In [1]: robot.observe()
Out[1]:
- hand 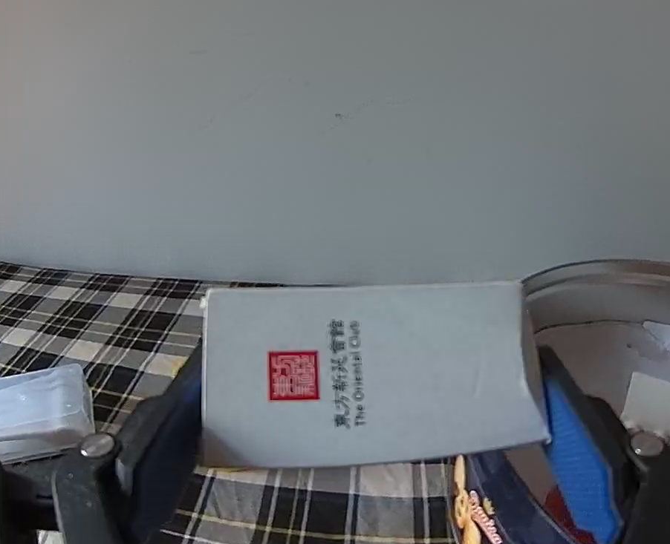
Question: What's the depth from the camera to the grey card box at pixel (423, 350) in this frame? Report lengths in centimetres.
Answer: approx. 9.6 cm

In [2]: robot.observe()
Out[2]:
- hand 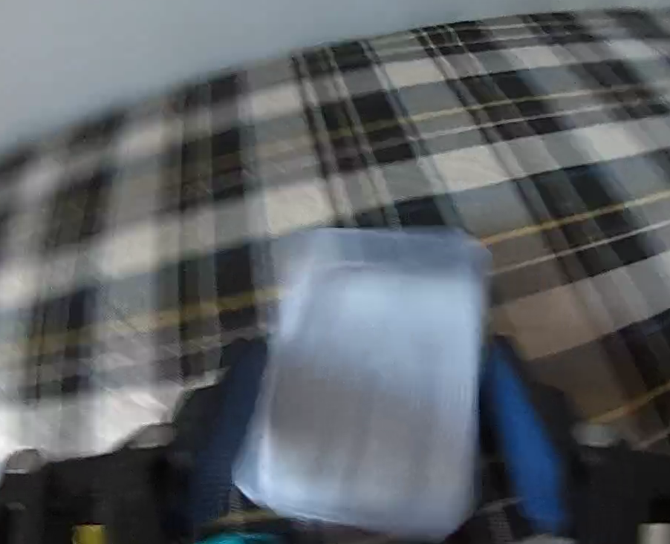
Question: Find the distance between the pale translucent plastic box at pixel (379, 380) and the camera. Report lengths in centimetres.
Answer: approx. 10.2 cm

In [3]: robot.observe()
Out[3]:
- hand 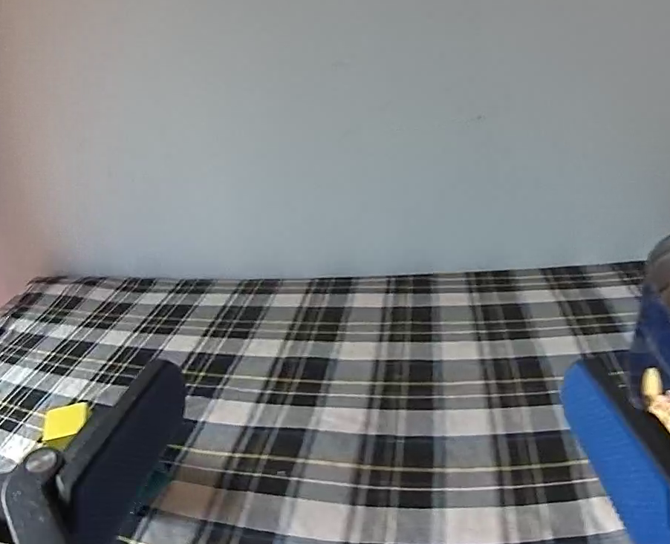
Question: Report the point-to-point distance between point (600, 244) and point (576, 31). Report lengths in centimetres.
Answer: approx. 19.5 cm

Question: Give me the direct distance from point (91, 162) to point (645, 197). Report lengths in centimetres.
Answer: approx. 55.1 cm

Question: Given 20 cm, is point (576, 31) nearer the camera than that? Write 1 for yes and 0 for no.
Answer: 0

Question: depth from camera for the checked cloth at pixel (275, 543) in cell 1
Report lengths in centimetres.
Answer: approx. 16.8 cm

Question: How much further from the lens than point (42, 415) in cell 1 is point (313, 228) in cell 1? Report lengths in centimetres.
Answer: approx. 16.3 cm

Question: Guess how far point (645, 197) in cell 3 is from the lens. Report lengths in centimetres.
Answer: approx. 34.3 cm

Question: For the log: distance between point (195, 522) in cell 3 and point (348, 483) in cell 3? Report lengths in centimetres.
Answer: approx. 7.8 cm

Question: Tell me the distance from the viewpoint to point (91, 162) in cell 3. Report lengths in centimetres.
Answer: approx. 42.2 cm

